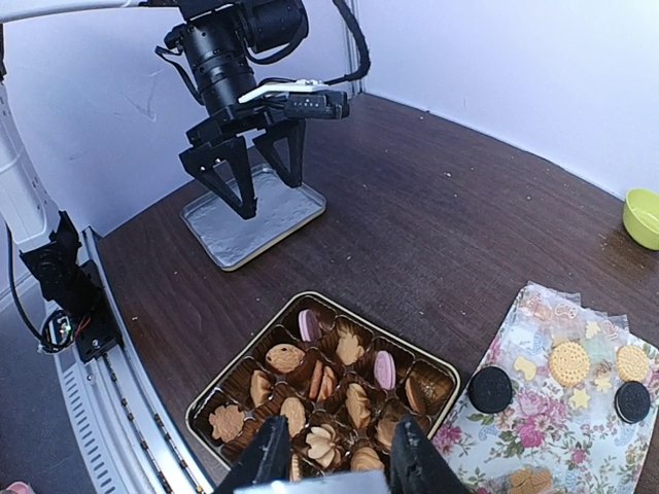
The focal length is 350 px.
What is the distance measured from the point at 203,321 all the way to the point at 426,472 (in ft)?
1.268

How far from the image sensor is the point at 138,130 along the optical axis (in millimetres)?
557

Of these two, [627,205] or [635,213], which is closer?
[627,205]

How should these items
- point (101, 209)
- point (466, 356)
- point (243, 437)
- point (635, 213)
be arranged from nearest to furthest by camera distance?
1. point (243, 437)
2. point (466, 356)
3. point (635, 213)
4. point (101, 209)

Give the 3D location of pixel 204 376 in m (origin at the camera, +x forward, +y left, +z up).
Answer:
(0.351, 0.144, -0.146)

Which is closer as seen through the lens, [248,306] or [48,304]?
[248,306]

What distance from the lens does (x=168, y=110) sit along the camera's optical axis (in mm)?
578

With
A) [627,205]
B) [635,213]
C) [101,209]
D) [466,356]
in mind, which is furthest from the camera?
[101,209]

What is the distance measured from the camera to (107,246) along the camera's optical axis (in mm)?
526

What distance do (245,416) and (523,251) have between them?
388 mm

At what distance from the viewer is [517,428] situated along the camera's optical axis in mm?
269

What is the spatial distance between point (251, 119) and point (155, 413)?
326mm

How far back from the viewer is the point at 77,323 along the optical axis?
0.395 metres

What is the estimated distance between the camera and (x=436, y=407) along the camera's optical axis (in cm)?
26.5

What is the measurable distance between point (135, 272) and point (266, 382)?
12.25 inches

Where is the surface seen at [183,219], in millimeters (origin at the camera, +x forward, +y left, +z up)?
(544, 251, 41)

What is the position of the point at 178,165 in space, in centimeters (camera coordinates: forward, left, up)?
(65.0, 31.7, 16.1)

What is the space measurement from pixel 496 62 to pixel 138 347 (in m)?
0.746

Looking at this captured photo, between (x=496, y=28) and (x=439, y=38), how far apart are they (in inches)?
5.33

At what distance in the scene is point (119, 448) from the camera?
0.941ft

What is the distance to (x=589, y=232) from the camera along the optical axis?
0.428m

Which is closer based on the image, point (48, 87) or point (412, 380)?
point (412, 380)

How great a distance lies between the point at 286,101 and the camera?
286 mm
